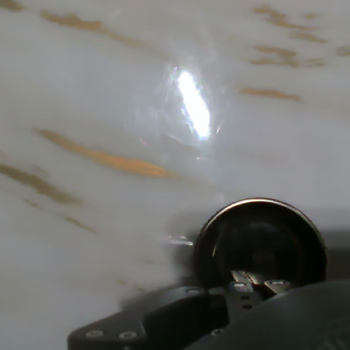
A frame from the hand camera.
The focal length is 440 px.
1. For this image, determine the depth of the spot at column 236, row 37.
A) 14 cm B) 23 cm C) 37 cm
B
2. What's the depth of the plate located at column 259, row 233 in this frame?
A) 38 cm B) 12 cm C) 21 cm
C
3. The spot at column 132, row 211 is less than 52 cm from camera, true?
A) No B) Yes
B
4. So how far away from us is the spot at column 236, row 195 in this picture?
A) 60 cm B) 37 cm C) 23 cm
C
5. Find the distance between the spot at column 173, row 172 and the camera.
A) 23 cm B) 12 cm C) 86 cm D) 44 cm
A
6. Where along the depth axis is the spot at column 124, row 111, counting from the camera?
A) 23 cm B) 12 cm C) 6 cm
A
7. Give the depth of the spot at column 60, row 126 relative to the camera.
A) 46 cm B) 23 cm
B
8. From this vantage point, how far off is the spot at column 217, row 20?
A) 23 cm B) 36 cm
A
